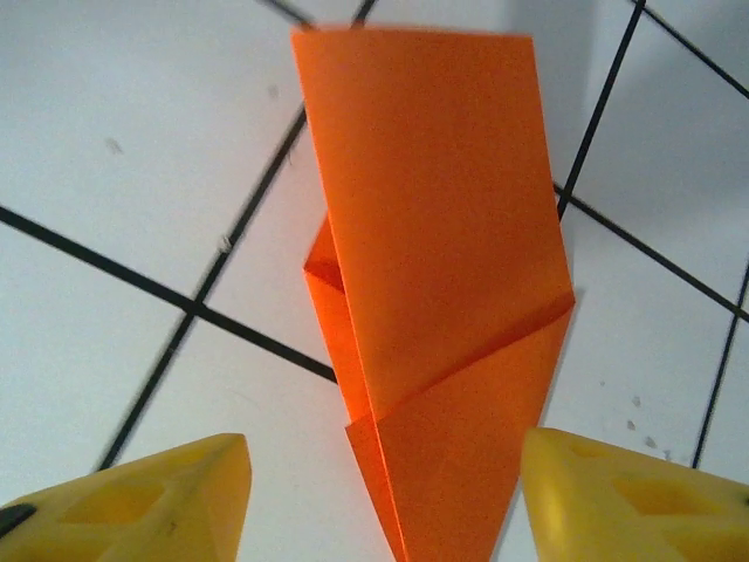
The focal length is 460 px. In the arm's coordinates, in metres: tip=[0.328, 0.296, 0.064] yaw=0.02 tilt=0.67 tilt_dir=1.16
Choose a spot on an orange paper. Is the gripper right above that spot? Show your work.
Orange paper: pixel (440, 287)
Where the gripper would land: (328, 420)
Offset right in the picture ≈ 0.029 m
Offset up in the picture ≈ 0.039 m
Picture right, in the arm's axes = (cos(yaw), sin(yaw)) = (cos(0.02), sin(0.02)) = (1.000, 0.020)
Picture up, in the arm's axes = (-sin(yaw), cos(yaw)) = (-0.020, 1.000)
Move = offset right × picture right + offset up × picture up = 0.029 × (1.000, 0.020) + 0.039 × (-0.020, 1.000) = (0.028, 0.040) m
Goal = tip + move = (0.328, 0.296) + (0.028, 0.040) = (0.356, 0.336) m
Distance to move = √(0.028² + 0.040²) = 0.049 m
Lined up (within 0.02 m)? 0.049 ≥ 0.02, so no
